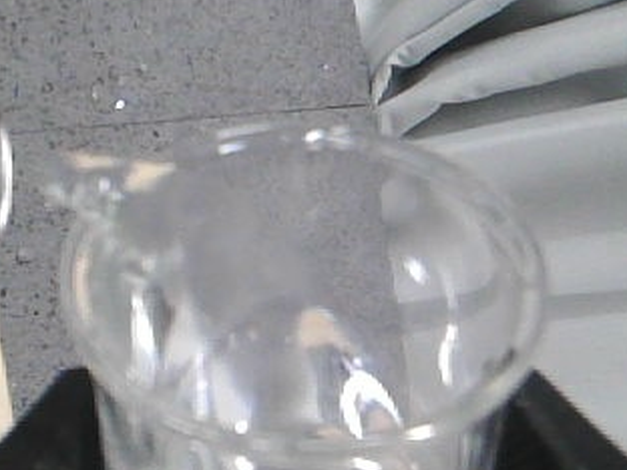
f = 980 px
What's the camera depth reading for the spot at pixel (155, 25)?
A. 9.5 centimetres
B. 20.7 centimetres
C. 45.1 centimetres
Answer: C
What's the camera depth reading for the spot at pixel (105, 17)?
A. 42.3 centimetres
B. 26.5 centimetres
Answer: A
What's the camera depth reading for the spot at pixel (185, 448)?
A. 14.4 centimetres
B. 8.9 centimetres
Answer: B
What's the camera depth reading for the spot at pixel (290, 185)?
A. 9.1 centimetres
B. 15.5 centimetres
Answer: A
